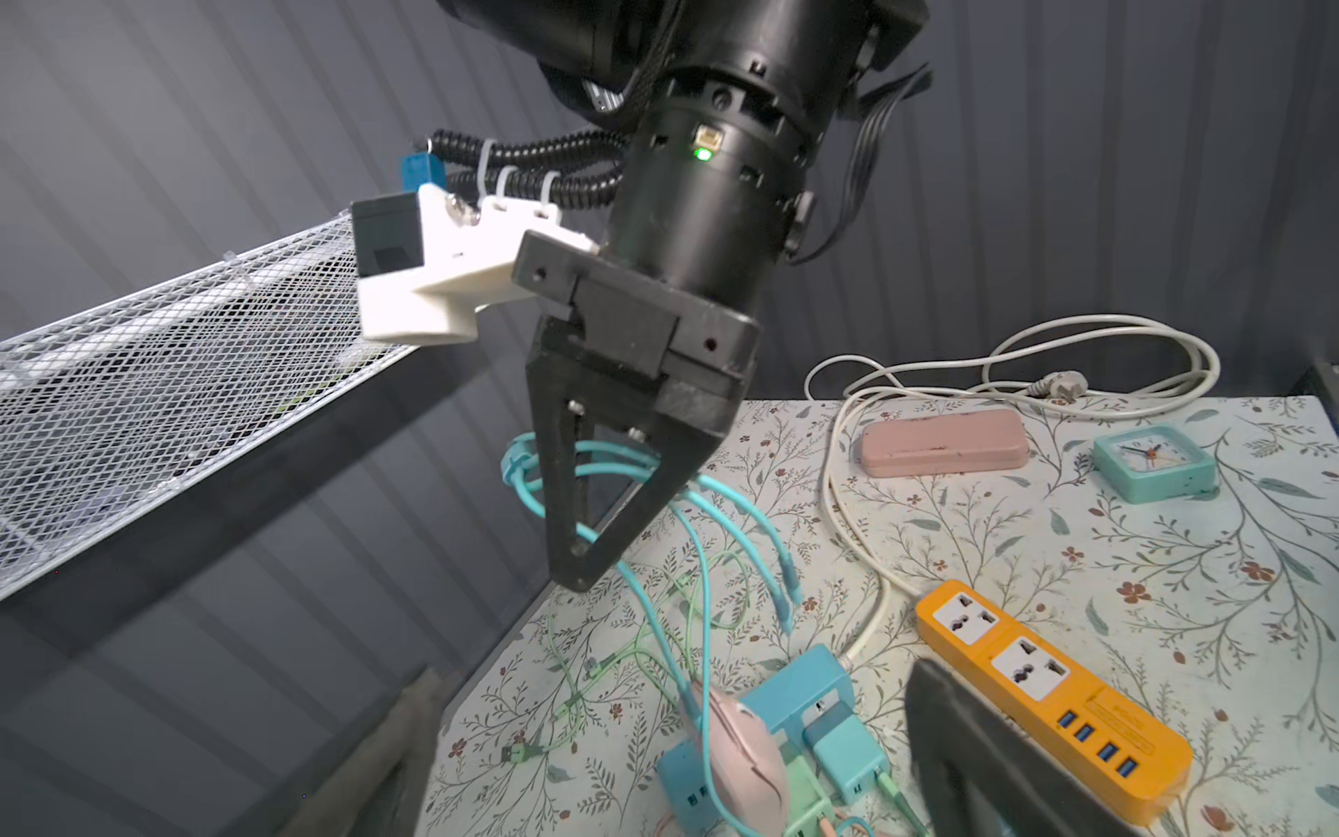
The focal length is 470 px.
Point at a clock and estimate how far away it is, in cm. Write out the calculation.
Position in the image: (1153, 464)
Endpoints: (1148, 425), (1160, 500)
Size in pixels = √((1160 - 1148)² + (500 - 425)²) = 76 px
True size ≈ 7.1 cm
Depth = focal length · true size / size in pixels = 470 · 7.1 / 76 = 43.9 cm
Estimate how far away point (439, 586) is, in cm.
56.1
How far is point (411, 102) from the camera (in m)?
0.51
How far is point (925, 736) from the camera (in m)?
0.09
